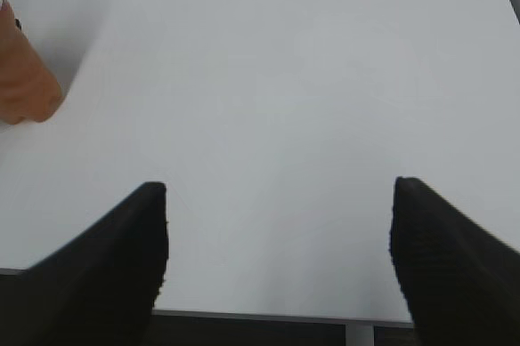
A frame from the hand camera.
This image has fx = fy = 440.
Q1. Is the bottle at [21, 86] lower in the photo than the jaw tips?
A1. No.

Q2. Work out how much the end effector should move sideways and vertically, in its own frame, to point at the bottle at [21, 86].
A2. It's 22.7 cm left and 6.0 cm down in the gripper's frame.

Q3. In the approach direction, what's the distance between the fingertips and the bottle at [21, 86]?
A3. Close to 27.7 cm.

